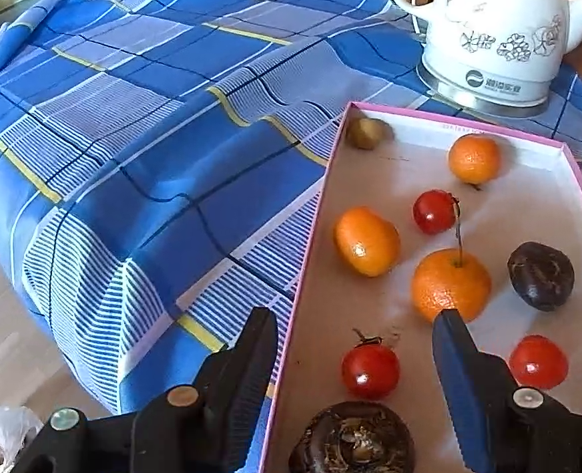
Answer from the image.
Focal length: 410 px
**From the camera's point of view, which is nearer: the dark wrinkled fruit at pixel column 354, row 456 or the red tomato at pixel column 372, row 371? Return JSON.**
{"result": "dark wrinkled fruit"}

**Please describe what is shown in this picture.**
A black gripper is positioned over a pink-rimmed tray of assorted produce, which rests on a blue checked cloth beside a white floral vessel.

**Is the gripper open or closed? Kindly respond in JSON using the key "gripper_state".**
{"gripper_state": "open"}

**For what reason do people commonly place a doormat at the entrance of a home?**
A doormat allows people to wipe dirt and moisture from their shoes before entering.

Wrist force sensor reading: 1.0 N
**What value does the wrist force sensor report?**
1.0 N

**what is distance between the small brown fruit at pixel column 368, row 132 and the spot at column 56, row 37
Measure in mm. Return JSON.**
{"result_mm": 533}

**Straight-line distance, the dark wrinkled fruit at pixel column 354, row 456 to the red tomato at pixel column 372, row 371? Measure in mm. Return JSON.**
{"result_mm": 41}

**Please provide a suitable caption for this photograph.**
A gripper reaches over a tray of colourful produce.

